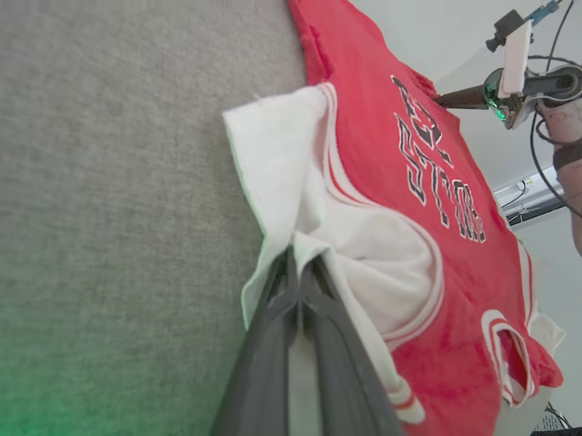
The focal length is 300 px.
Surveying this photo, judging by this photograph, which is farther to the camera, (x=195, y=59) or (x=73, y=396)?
(x=195, y=59)

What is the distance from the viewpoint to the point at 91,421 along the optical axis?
0.063 meters

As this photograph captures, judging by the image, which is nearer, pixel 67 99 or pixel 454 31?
pixel 67 99

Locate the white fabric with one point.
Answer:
(289, 157)

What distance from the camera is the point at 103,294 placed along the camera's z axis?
0.070 metres

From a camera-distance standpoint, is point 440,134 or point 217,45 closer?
point 217,45

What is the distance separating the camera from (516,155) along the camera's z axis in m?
1.128

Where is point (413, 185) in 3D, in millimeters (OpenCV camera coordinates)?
(82, -22, 199)

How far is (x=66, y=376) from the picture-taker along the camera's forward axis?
0.205 feet

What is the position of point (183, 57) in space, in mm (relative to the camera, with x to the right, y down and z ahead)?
(-37, -55, 101)

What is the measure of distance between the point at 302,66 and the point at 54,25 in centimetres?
10.5

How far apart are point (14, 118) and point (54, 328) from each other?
0.048 m

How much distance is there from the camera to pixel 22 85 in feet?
0.224

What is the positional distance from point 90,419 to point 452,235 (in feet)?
0.747

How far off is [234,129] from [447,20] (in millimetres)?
630

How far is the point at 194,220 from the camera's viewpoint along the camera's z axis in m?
0.088

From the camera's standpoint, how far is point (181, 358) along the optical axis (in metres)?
0.078

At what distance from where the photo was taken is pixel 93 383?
6.5 cm
